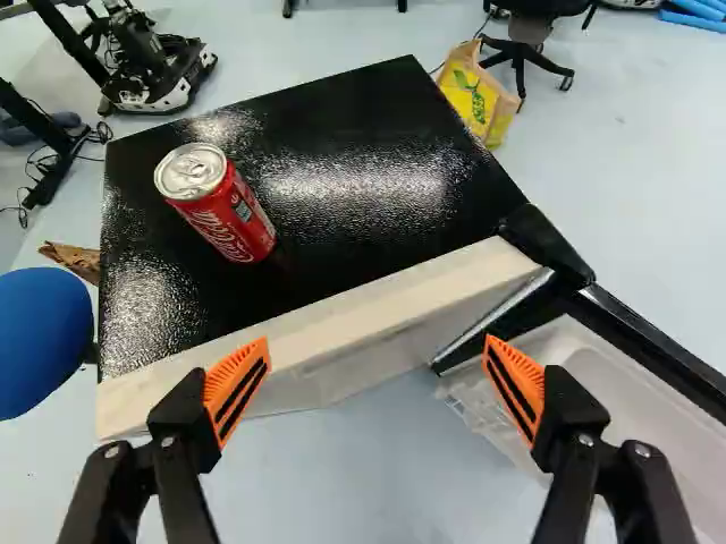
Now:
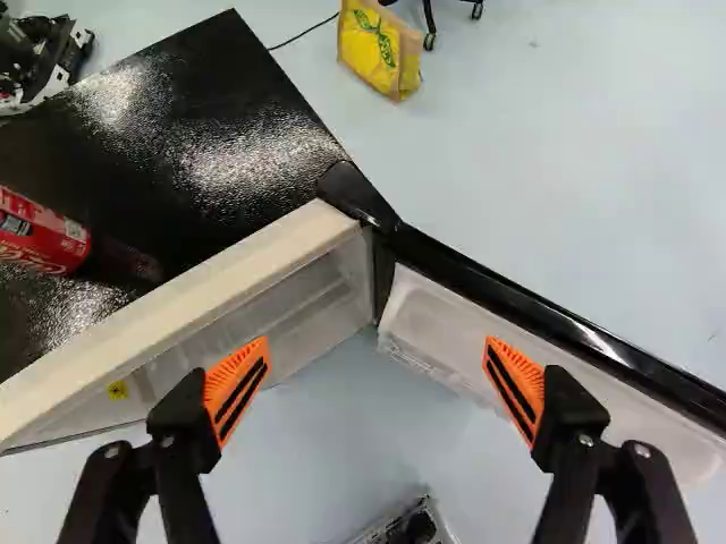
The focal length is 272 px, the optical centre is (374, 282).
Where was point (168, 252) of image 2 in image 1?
[347, 262]
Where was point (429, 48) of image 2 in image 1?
[517, 110]
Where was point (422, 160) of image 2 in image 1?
hidden
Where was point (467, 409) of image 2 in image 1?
[522, 483]
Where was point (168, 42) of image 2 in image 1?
[352, 75]
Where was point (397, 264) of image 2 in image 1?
[566, 317]
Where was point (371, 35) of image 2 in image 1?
[467, 93]
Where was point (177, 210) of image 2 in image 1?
[357, 224]
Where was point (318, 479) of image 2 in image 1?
[346, 523]
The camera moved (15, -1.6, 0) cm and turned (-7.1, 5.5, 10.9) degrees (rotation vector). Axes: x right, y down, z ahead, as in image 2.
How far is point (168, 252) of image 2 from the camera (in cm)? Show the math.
In image 1: (347, 262)
Lens distortion: small
Without the rotation = (347, 262) rotated by (7.1, -5.5, -10.9) degrees = (313, 235)
Parallax in x = 313 - 168 = 145 px
Pixels from centre = 313 - 374 = -61 px
Depth = (focal length · move right - pixels from centre · move ahead) / parallax = (272 · 15 - (-61) · 0) / 145 = (4080 - 0) / 145 = 4080 / 145 = 28.1 cm
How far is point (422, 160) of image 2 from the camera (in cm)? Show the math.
In image 1: hidden, so can't triangulate
Estimated depth ≈ 126.0 cm
